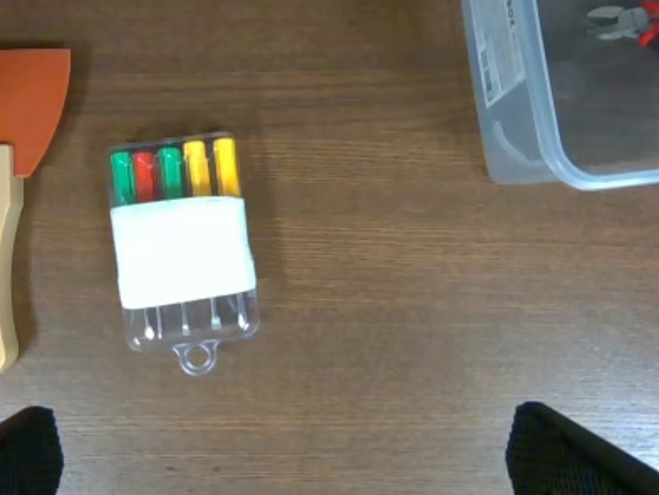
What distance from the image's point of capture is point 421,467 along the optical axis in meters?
0.316

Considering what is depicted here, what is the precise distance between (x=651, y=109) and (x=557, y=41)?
0.217 ft

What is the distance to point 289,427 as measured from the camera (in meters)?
0.310

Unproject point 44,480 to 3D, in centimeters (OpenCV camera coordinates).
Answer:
(-4.8, 3.9, 8.8)

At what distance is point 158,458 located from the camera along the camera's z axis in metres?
0.305

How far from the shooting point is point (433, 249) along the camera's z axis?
31.4cm

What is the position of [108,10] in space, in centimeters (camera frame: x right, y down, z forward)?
(-12.7, -13.5, 30.0)

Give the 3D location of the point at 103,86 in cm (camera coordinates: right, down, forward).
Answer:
(-12.9, -9.2, 30.0)

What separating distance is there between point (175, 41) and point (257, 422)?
222 mm

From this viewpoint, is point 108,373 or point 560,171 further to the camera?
point 108,373

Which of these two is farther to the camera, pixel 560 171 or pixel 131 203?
pixel 131 203

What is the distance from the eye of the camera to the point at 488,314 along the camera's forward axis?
31.7 centimetres

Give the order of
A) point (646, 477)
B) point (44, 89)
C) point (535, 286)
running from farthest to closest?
point (535, 286) > point (44, 89) > point (646, 477)

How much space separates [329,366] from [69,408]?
0.151m

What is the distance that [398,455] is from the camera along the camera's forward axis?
0.315 m

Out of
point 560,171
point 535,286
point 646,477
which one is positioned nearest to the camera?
point 646,477

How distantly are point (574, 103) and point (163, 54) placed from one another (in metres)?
0.235

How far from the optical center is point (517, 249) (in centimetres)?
31.8

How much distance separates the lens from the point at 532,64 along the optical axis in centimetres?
22.0

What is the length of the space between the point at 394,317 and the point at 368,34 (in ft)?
0.530

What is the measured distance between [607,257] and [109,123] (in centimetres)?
29.4

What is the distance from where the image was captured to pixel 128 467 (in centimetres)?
30.4
